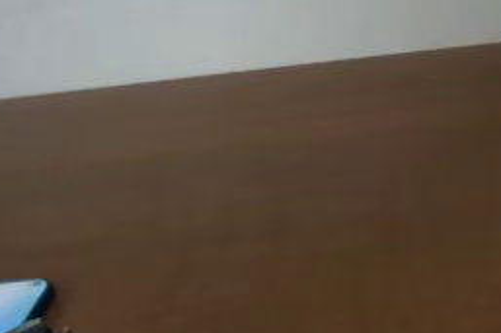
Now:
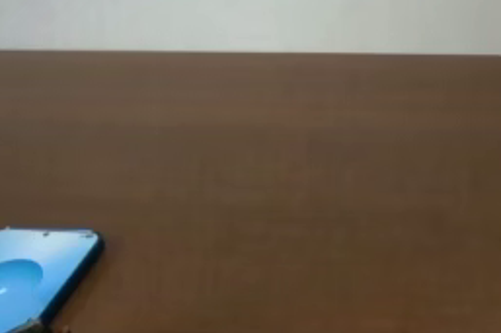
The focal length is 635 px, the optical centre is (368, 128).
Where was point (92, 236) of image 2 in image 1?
[41, 283]
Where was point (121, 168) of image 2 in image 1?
[70, 210]
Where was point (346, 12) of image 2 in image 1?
[283, 26]
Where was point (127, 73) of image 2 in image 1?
[71, 113]
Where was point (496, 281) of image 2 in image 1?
[446, 273]
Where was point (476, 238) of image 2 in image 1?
[425, 233]
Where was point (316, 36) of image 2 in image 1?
[257, 52]
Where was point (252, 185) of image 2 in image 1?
[202, 211]
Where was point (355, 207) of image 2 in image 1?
[305, 218]
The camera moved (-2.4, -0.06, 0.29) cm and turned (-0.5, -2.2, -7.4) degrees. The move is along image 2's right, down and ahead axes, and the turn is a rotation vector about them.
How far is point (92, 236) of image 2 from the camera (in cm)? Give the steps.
Match in image 1: (41, 283)
Lens distortion: small
Without the rotation = (41, 283) rotated by (0.5, 2.2, 7.4) degrees = (55, 233)
Disparity in x = 55 - 92 = -37 px
Pixels from centre = 55 - 368 = -313 px
Depth = (focal length × move right - pixels from centre × move ahead) / disparity = (635 × (-2.4) - (-313) × 0.29) / (-37) = (-1524 - (-90.77)) / (-37) = -1433.23 / (-37) = 38.7 cm
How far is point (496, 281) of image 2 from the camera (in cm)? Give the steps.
Match in image 1: (446, 273)
Lens distortion: small
Without the rotation = (446, 273) rotated by (0.5, 2.2, 7.4) degrees = (452, 278)
Disparity in x = 452 - 496 = -44 px
Pixels from centre = 452 - 368 = 84 px
Depth = (focal length × move right - pixels from centre × move ahead) / disparity = (635 × (-2.4) - 84 × 0.29) / (-44) = (-1524 - 24.36) / (-44) = -1548.36 / (-44) = 35.2 cm
